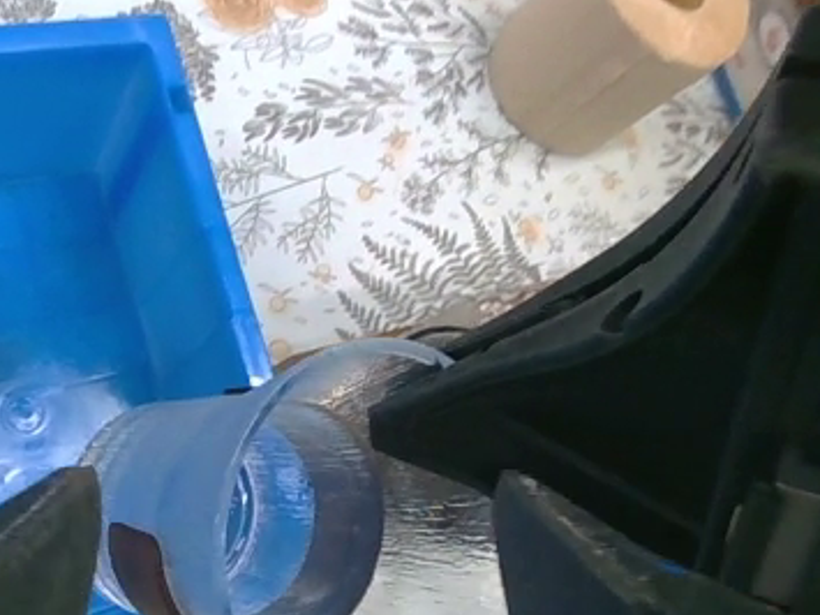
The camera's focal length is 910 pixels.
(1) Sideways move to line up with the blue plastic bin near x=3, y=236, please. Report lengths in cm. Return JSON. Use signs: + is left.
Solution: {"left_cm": 14.1}
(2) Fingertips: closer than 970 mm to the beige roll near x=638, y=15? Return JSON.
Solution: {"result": true}
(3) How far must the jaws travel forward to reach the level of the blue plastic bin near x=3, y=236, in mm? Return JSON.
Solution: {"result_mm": 238}
